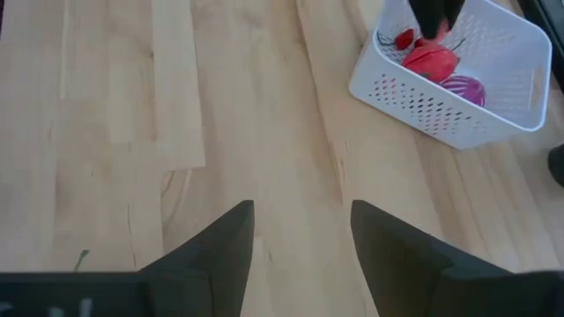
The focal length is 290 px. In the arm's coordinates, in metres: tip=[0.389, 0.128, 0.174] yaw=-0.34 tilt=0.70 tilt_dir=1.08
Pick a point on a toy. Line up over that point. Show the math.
Toy: at (463, 84)
Where the gripper would land: (266, 239)
Gap right in the image: about 0.224 m
Gap up in the image: about 0.175 m
Image right, in the arm's axes = (cos(yaw), sin(yaw)) = (cos(-0.34), sin(-0.34)) = (0.943, -0.333)
Image up, in the arm's axes = (-sin(yaw), cos(yaw)) = (0.333, 0.943)
Move = gap right * image right + gap up * image up = 0.224 * (0.943, -0.333) + 0.175 * (0.333, 0.943) = (0.270, 0.090) m
New position = tip + move = (0.389, 0.128) + (0.270, 0.090) = (0.659, 0.218) m
Length of the move = sqrt(0.270^2 + 0.090^2) = 0.285 m
Lined up before moving (within 0.02 m)? 0.285 >= 0.02, so no
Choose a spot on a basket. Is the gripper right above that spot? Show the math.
Basket: at (504, 52)
Where the gripper would land: (266, 239)
Gap right in the image: about 0.291 m
Gap up in the image: about 0.226 m
Image right, in the arm's axes = (cos(yaw), sin(yaw)) = (cos(-0.34), sin(-0.34)) = (0.943, -0.333)
Image up, in the arm's axes = (-sin(yaw), cos(yaw)) = (0.333, 0.943)
Move = gap right * image right + gap up * image up = 0.291 * (0.943, -0.333) + 0.226 * (0.333, 0.943) = (0.350, 0.116) m
New position = tip + move = (0.389, 0.128) + (0.350, 0.116) = (0.739, 0.244) m
Length of the move = sqrt(0.350^2 + 0.116^2) = 0.369 m
Lined up (within 0.02 m)? 0.369 >= 0.02, so no
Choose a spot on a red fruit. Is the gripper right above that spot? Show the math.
Red fruit: at (404, 40)
Where the gripper would land: (266, 239)
Gap right in the image: about 0.177 m
Gap up in the image: about 0.257 m
Image right, in the arm's axes = (cos(yaw), sin(yaw)) = (cos(-0.34), sin(-0.34)) = (0.943, -0.333)
Image up, in the arm's axes = (-sin(yaw), cos(yaw)) = (0.333, 0.943)
Move = gap right * image right + gap up * image up = 0.177 * (0.943, -0.333) + 0.257 * (0.333, 0.943) = (0.252, 0.183) m
New position = tip + move = (0.389, 0.128) + (0.252, 0.183) = (0.641, 0.311) m
Length of the move = sqrt(0.252^2 + 0.183^2) = 0.311 m
Lined up (within 0.02 m)? 0.311 >= 0.02, so no
